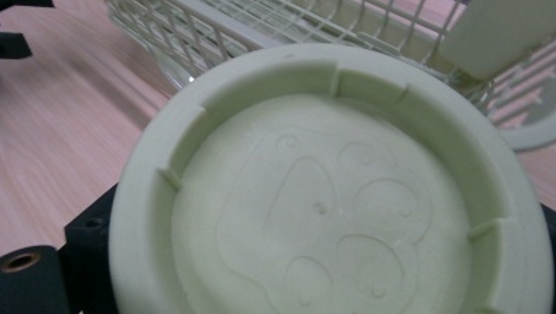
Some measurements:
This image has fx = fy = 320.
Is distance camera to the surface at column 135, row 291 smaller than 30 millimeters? No
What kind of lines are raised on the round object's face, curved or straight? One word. Curved
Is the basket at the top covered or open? The basket is open, with no cover on it.
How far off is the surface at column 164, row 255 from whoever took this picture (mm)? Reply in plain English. Depth: 66 millimeters.
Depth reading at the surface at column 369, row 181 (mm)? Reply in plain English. The camera is 79 millimeters from the surface at column 369, row 181.
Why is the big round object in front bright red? It isn't red; it is a pale, greenish white.
